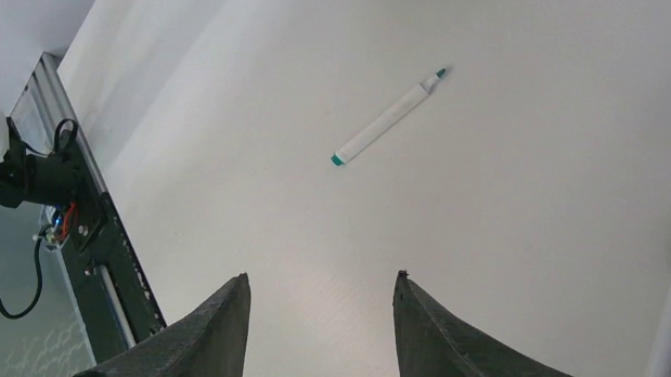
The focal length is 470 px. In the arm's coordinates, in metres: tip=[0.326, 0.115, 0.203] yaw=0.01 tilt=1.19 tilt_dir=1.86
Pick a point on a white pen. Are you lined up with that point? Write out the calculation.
White pen: at (420, 92)
Where the gripper would land if it went straight down: (491, 311)
Gap right in the image: about -0.039 m
Gap up in the image: about 0.166 m
Image right, in the arm's axes = (cos(yaw), sin(yaw)) = (cos(0.01), sin(0.01)) = (1.000, 0.010)
Image up, in the arm's axes = (-sin(yaw), cos(yaw)) = (-0.010, 1.000)
Move = gap right * image right + gap up * image up = -0.039 * (1.000, 0.010) + 0.166 * (-0.010, 1.000) = (-0.041, 0.166) m
Target = tip + move = (0.326, 0.115) + (-0.041, 0.166) = (0.285, 0.281) m
Distance to move = sqrt((-0.041)^2 + 0.166^2) = 0.171 m
Lined up (within 0.02 m)? 0.171 >= 0.02, so no
